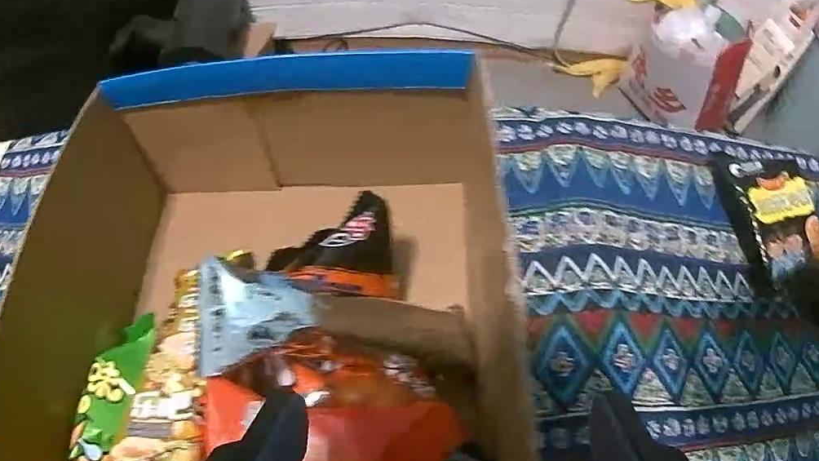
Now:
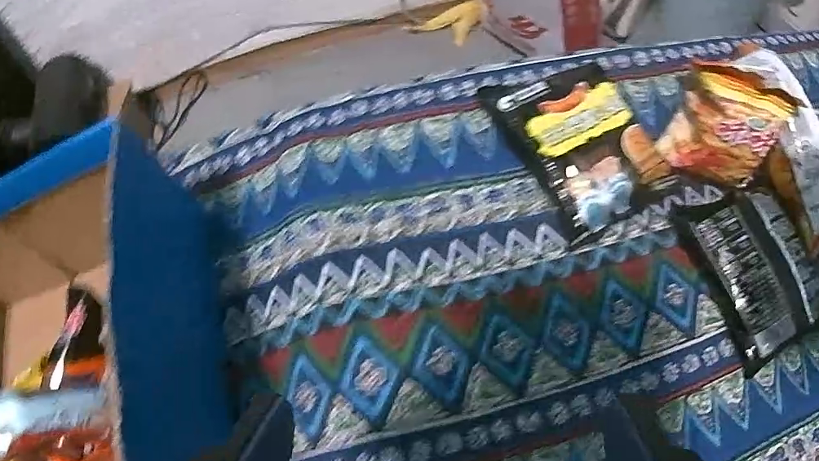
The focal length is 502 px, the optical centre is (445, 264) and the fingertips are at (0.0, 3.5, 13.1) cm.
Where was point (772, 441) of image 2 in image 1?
out of view
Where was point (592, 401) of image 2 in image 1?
[759, 419]
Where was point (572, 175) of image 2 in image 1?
[771, 241]
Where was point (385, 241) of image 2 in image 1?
[637, 250]
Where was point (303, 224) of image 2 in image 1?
[573, 213]
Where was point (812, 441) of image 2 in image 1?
out of view
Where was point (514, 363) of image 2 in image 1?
[715, 375]
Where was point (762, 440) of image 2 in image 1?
out of view
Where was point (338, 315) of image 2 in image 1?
[601, 299]
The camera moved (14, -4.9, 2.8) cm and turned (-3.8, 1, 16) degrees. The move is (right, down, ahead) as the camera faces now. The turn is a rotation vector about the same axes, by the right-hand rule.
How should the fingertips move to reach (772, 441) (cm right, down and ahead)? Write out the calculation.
In image 1: out of view, so can't triangulate
Estimated depth ≈ 23.0 cm
Right of the camera ≈ 18.7 cm
Down from the camera ≈ 10.1 cm
Offset = (right, down, depth) - fingertips = (18.7, 10.1, 23.0) - (0.0, 3.5, 13.1) = (18.7, 6.6, 9.9) cm
Would closing now pinch that exact spot? no
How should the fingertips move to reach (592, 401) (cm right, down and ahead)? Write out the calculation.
In image 1: (759, 419)
Lens distortion: too large to triangulate
Estimated depth ≈ 24.8 cm
Right of the camera ≈ 7.7 cm
Down from the camera ≈ 7.2 cm
Offset = (right, down, depth) - fingertips = (7.7, 7.2, 24.8) - (0.0, 3.5, 13.1) = (7.7, 3.7, 11.7) cm
Would closing now pinch that exact spot? no
